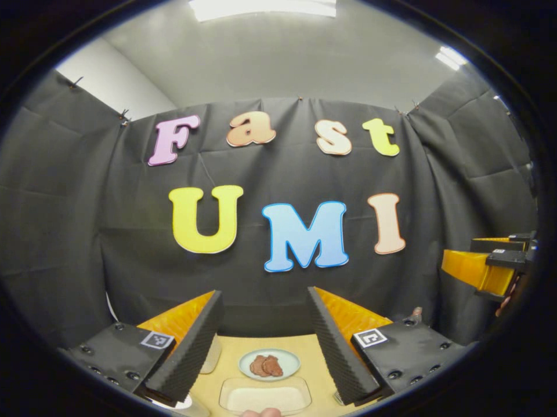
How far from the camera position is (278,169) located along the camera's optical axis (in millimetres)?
814

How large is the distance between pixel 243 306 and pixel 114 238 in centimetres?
79.5

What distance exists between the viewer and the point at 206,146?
2.804ft

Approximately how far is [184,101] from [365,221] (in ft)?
9.815

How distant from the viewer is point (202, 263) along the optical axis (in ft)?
2.355

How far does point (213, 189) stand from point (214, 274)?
430 millimetres

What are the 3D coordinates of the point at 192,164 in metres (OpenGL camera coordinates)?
(-0.424, 0.251, -0.826)

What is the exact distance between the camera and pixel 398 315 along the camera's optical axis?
50.8 centimetres

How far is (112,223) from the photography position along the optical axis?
2.314 ft

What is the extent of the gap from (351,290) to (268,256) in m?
0.404

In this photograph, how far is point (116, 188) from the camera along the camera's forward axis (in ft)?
2.476

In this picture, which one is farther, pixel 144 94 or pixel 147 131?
pixel 144 94

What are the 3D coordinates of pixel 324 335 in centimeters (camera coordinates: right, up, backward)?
(3.7, -10.7, -10.5)

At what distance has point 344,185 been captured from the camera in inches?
30.61

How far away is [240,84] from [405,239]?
2.614 m

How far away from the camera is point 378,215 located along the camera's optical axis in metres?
0.737

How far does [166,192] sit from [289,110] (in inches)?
31.99

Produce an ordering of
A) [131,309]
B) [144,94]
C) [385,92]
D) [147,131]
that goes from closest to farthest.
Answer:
[131,309] → [147,131] → [144,94] → [385,92]

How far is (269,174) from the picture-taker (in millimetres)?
813

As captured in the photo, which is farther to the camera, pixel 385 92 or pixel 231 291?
pixel 385 92

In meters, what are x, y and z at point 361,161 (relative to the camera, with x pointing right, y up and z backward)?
(0.398, 0.255, -0.799)

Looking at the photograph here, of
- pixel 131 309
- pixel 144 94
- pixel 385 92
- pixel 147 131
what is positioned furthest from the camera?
pixel 385 92

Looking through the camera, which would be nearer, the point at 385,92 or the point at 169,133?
the point at 169,133
